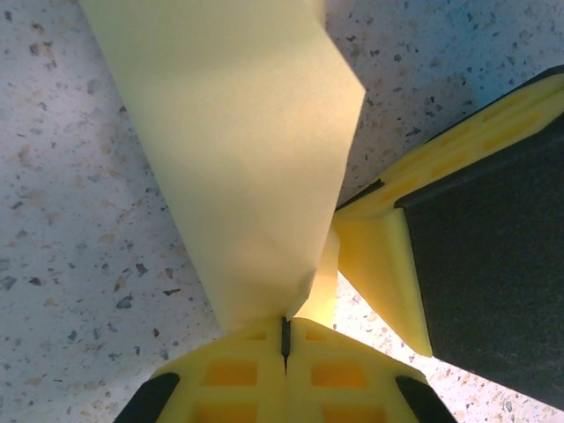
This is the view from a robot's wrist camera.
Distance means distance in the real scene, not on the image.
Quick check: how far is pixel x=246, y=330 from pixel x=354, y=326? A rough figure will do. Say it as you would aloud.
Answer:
five centimetres
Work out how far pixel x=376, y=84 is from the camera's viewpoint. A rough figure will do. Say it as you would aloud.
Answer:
ten centimetres
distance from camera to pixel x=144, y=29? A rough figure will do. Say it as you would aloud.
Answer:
eight centimetres
